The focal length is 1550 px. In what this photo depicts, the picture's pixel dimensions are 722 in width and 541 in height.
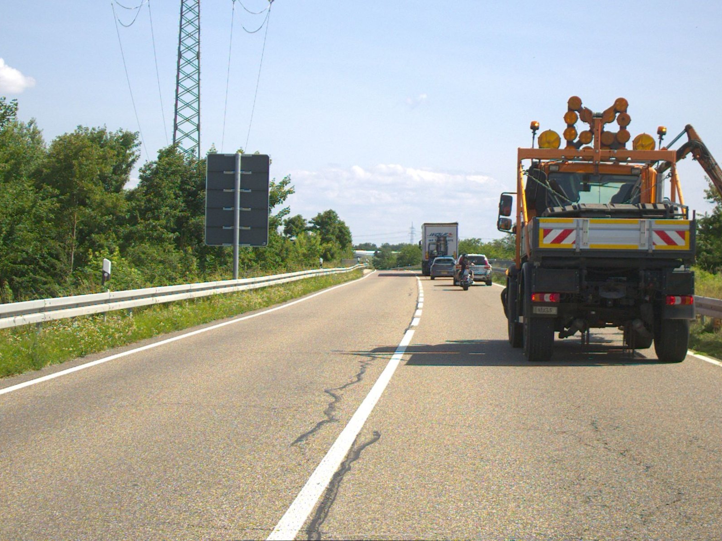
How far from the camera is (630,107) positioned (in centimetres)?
2291

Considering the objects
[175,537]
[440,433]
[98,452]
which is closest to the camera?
[175,537]

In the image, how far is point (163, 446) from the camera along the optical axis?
1193 centimetres

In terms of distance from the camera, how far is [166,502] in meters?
9.29

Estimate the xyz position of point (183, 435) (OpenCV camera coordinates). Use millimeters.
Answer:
(-1449, 1342, 12628)

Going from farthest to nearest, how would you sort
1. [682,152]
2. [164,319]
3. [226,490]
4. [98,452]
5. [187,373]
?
[164,319] → [682,152] → [187,373] → [98,452] → [226,490]

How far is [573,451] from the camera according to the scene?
11.9 metres

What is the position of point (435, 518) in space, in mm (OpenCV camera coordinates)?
(424, 1407, 8851)

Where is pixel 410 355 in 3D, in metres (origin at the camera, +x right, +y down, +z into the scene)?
(0.72, 1.23, 22.44)

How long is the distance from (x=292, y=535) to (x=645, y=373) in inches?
461

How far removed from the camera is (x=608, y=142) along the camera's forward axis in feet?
74.4

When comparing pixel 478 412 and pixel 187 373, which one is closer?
pixel 478 412

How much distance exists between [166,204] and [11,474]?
176ft

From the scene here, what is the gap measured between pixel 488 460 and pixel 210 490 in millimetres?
2402

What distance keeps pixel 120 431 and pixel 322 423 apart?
186 cm

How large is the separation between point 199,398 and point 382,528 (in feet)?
23.4

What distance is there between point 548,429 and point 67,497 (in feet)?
17.1

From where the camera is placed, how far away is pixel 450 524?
8666mm

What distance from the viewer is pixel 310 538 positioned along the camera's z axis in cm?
821

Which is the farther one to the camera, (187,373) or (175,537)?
(187,373)

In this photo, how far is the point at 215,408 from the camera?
1476cm

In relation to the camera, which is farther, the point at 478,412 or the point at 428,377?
the point at 428,377

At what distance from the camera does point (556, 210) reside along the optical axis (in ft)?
75.9
